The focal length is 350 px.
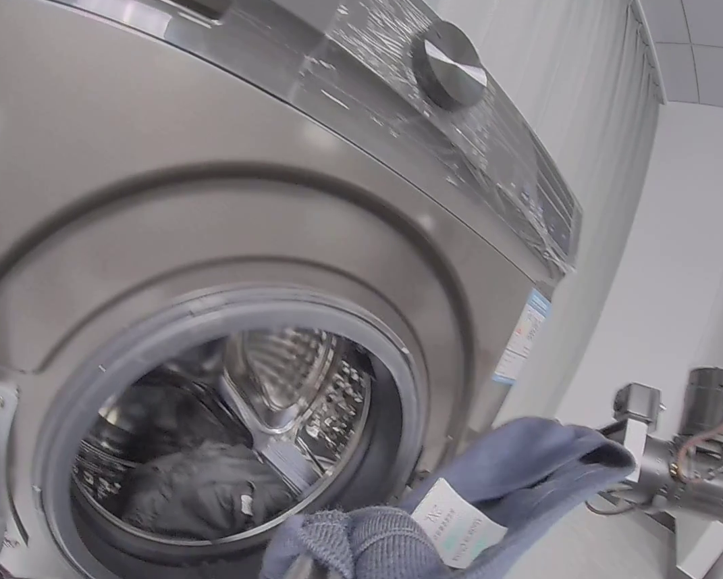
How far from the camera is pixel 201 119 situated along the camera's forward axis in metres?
0.150

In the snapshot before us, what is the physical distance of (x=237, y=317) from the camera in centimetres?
18.9

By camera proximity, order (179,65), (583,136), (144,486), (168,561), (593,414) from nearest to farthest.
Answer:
(179,65)
(168,561)
(144,486)
(583,136)
(593,414)

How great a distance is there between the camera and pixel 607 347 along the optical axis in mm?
2092

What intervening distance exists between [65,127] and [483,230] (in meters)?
0.281

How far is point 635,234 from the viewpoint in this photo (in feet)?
6.899

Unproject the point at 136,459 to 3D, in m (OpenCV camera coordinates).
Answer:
(-0.378, 0.274, 0.471)

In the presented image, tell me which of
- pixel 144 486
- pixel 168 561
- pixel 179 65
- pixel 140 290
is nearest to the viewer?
pixel 179 65

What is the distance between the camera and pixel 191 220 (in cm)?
17.1

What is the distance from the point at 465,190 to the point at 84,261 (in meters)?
0.247

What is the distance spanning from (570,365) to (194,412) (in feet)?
7.565

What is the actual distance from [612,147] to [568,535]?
198.2 cm

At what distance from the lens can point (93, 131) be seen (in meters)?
0.125

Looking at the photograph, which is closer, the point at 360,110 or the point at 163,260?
the point at 163,260

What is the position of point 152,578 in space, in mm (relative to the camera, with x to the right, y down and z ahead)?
(-189, 255, 217)

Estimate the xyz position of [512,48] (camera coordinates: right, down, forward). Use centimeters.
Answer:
(49.4, -81.0, 100.5)

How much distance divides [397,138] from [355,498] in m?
0.348

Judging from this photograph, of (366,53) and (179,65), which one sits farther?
(366,53)

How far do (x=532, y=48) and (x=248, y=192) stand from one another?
1.379 meters

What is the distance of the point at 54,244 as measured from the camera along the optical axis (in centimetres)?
13.3

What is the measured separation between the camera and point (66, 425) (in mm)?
144

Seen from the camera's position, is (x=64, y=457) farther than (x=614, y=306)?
No

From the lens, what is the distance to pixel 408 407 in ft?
0.978
